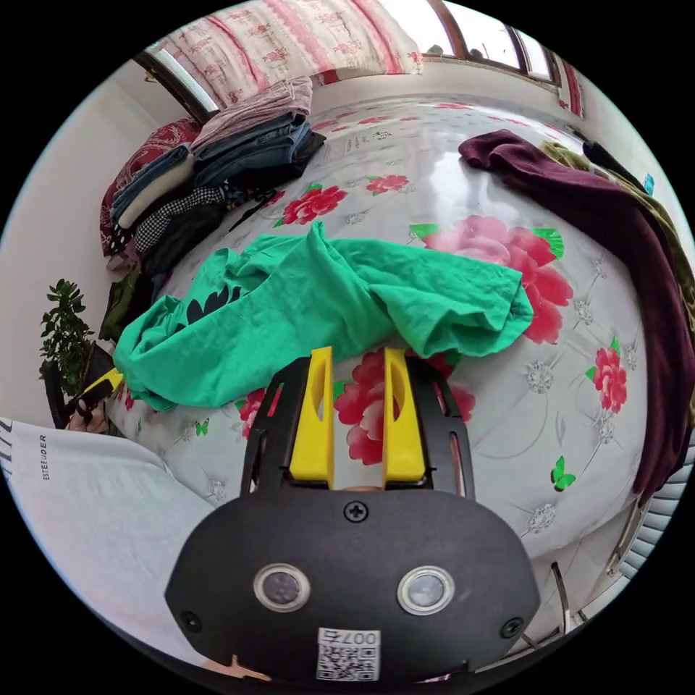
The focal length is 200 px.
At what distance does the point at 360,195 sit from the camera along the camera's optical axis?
1.251 ft

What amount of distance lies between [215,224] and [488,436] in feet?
3.282

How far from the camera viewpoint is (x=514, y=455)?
0.164m

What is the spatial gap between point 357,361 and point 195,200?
0.872 m

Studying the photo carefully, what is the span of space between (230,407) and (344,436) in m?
0.205

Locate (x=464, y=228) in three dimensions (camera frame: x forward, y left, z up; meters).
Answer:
(0.272, -0.195, 0.214)

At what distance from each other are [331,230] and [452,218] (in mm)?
232

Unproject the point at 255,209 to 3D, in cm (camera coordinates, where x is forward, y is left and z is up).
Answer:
(53.5, 31.4, 48.6)

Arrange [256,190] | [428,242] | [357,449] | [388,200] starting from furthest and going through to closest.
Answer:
[256,190], [388,200], [428,242], [357,449]

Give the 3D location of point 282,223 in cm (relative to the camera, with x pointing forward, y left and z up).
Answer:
(43.8, 16.9, 33.5)

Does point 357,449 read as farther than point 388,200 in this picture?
No

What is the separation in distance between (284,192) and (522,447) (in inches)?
32.63

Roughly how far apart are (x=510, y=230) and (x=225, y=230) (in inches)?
32.30

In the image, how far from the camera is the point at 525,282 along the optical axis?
0.214 m

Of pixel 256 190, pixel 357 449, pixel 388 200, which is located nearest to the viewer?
pixel 357 449

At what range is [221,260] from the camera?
443mm

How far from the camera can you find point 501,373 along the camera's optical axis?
0.199 m

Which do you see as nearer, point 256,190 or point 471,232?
point 471,232

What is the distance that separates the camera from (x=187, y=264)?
1.950 ft

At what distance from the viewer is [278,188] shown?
0.550 metres

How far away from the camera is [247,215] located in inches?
21.13

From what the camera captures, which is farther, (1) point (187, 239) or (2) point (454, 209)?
(1) point (187, 239)

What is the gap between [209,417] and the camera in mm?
312
